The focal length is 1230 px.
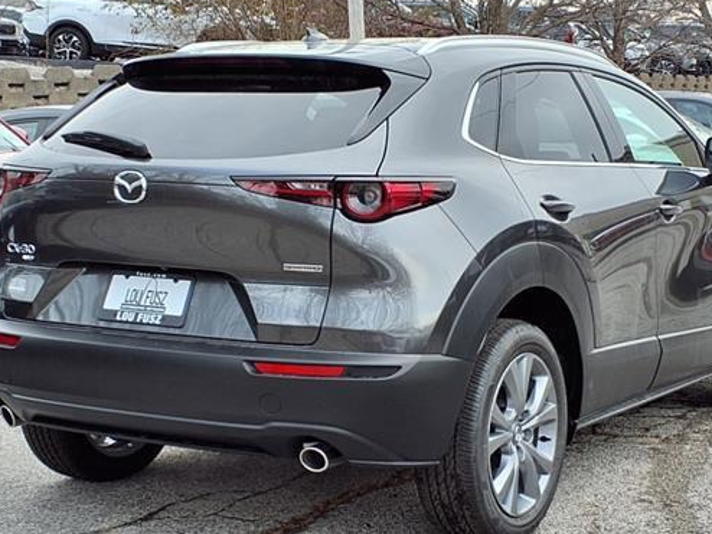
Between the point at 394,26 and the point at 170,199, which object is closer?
the point at 170,199

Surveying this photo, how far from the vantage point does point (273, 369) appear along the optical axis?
3576mm

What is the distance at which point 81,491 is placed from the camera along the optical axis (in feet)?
15.5

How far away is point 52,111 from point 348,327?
7.37 m

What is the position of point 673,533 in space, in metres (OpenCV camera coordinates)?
(1.06, 0.89, 4.11)

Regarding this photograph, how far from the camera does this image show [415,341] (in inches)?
141

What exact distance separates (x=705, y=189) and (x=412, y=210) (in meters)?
2.12

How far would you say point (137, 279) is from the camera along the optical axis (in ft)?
12.6

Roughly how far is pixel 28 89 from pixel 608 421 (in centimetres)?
1357

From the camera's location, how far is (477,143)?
4.02 meters

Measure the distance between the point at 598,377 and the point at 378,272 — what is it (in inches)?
50.6

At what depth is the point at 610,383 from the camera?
456cm

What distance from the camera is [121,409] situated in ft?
12.5

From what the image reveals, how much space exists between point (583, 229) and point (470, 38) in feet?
2.68

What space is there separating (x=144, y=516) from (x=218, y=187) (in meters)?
1.40

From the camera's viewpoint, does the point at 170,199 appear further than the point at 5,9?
No

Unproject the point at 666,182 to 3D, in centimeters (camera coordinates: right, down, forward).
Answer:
(127, -35, 501)

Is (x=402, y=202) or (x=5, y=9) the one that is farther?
(x=5, y=9)

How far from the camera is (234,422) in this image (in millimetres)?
3658

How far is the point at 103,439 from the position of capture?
4775 millimetres

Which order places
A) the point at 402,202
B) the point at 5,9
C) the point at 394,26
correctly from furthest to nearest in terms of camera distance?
the point at 5,9 → the point at 394,26 → the point at 402,202

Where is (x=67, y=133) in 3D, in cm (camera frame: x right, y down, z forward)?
(-99, -46, 423)

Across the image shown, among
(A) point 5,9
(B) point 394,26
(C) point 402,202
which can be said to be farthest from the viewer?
(A) point 5,9
